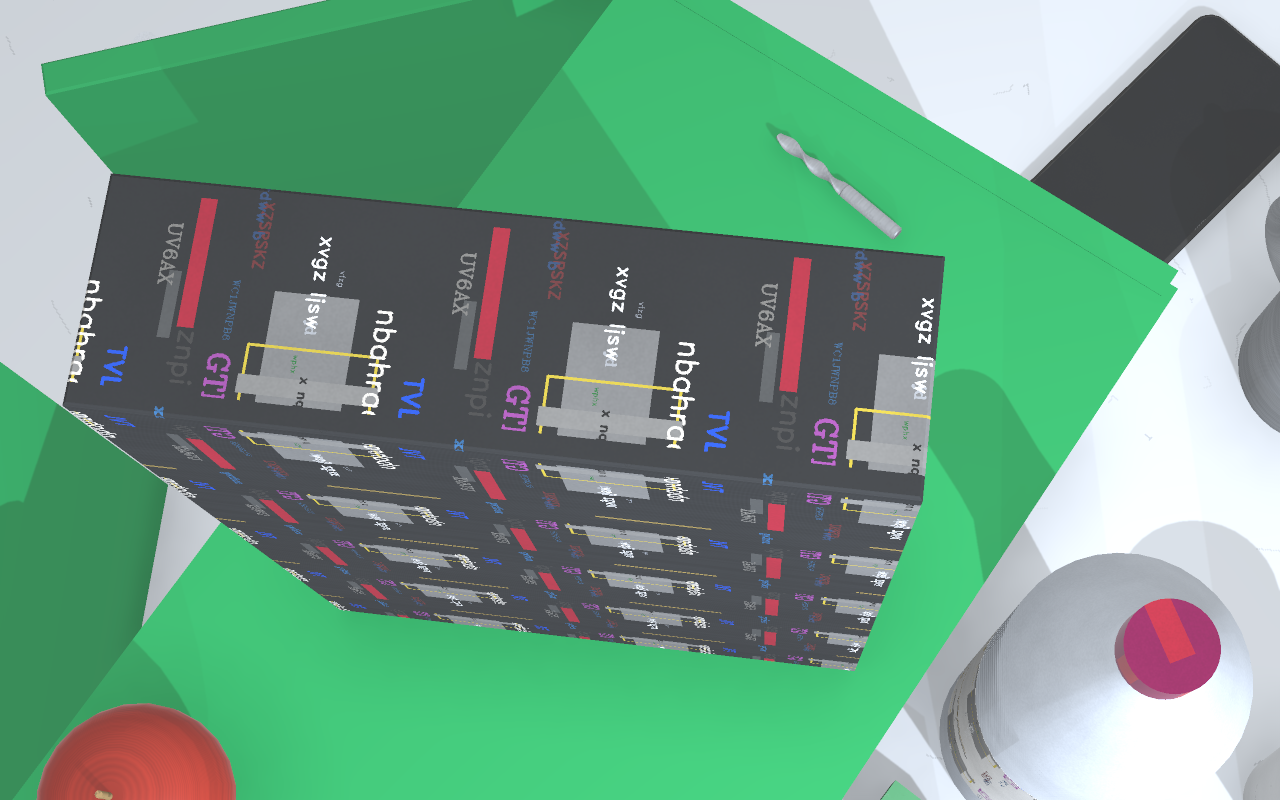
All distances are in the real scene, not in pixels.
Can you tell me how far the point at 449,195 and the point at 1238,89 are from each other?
40.0cm

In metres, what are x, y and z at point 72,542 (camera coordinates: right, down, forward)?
(-0.246, 0.062, 0.836)

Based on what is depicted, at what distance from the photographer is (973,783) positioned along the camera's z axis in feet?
2.755

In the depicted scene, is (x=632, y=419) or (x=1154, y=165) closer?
(x=632, y=419)

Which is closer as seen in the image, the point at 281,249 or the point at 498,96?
the point at 281,249

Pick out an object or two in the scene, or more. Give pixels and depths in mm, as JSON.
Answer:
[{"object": "bottle", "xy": [1101, 689], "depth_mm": 632}]

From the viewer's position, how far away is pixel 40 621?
0.809 m

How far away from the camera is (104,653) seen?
2.918 feet

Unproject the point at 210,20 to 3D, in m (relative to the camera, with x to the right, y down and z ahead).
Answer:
(-0.228, -0.201, 1.023)

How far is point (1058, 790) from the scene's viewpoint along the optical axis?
691mm

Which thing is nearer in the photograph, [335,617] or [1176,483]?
[335,617]

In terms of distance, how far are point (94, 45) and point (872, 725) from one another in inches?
23.24

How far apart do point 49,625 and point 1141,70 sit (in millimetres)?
596

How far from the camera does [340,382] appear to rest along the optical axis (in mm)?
416

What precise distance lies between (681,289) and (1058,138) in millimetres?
606

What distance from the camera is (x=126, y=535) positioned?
0.903 metres

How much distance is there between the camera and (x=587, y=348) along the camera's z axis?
0.415 meters

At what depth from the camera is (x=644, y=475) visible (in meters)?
0.413
